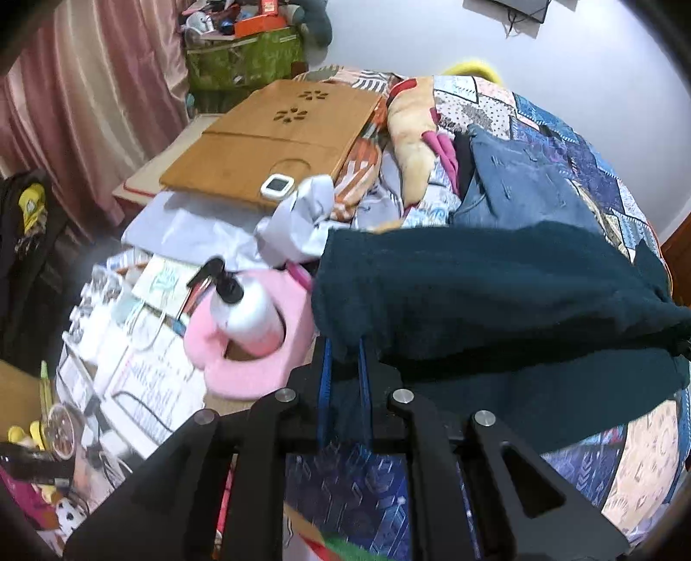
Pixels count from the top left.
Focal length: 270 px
Estimate how far from the lens the white pump bottle at (246, 311) is. Round it. Reply in plain English.
Answer:
It's 0.26m away.
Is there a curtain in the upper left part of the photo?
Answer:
Yes, there is.
Measure the straight-line distance from the white pump bottle at (246, 311) to the point at (277, 143). Round it. Reply in plain English.
Answer:
0.33m
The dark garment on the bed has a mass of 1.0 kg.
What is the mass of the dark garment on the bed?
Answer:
The dark garment has a mass of 1.0 kg.
Please estimate how far the spot at (374, 393) lies from the point at (242, 380). Round it. Reply in plain English.
Answer:
Best guess: 0.28m.
Could you estimate how far the spot at (200, 359) is from the camera? Round it. Reply in plain English.
Answer:
Roughly 0.30m.
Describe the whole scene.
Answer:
This is a cluttered room seen from above a black gripper, with a bed covered in a patchwork spread and piled with clothes, including a large dark garment. To the left are a white pump bottle in a pink holder, papers and many small items. A flat brown wooden item with cut-out patterns lies further back, near a curtain and a pale wall.
